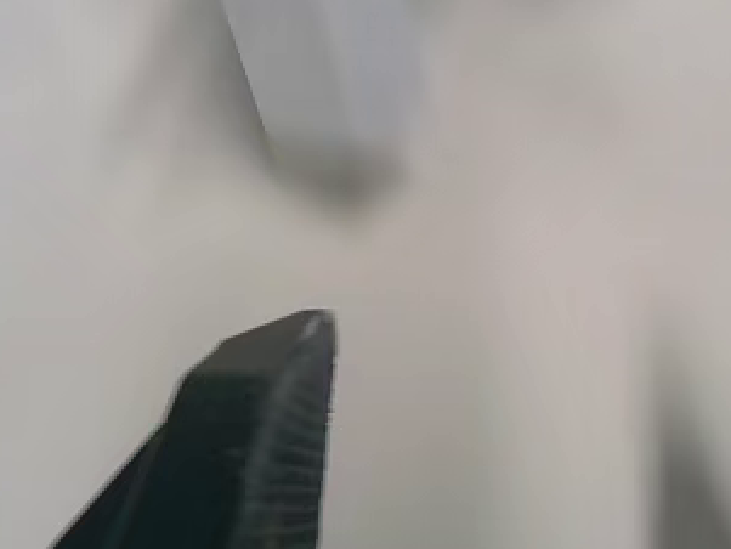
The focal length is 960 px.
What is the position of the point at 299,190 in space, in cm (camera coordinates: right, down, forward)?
(-1.0, -1.3, 14.8)

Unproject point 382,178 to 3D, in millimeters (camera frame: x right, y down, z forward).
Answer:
(3, -15, 149)

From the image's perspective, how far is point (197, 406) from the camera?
76mm

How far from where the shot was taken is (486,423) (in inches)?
4.67

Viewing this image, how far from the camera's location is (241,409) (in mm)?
74

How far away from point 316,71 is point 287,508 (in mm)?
75

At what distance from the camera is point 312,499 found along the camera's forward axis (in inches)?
3.44

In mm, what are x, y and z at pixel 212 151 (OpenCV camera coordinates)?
(-24, -19, 154)

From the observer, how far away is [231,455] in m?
0.070

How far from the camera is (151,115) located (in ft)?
0.526

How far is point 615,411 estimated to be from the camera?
0.392ft

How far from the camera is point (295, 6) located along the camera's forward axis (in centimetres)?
13.0

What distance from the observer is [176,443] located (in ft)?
0.241
